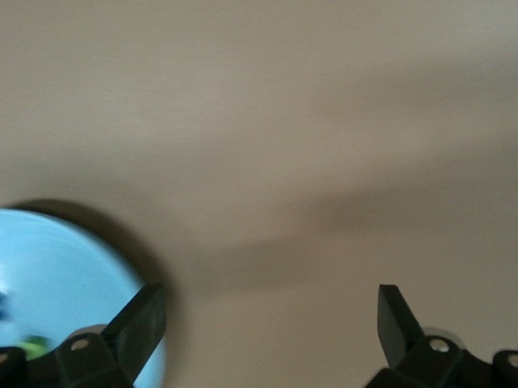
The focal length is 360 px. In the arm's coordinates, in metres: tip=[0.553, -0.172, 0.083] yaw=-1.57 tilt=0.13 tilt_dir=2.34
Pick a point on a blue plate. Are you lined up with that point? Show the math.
Blue plate: pixel (49, 285)
Where the gripper would land: (291, 234)
Error right in the image: about -0.188 m
Error up in the image: about -0.044 m
Image right, in the arm's axes = (cos(yaw), sin(yaw)) = (cos(-1.57), sin(-1.57)) = (0.001, -1.000)
Image up, in the arm's axes = (-sin(yaw), cos(yaw)) = (1.000, 0.001)
Move = error right * image right + error up * image up = -0.188 * (0.001, -1.000) + (-0.044) * (1.000, 0.001) = (-0.044, 0.188) m
New position = tip + move = (0.553, -0.172) + (-0.044, 0.188) = (0.509, 0.016) m
Distance to move = sqrt((-0.044)^2 + 0.188^2) = 0.193 m
Lined up (within 0.02 m)? 0.193 >= 0.02, so no
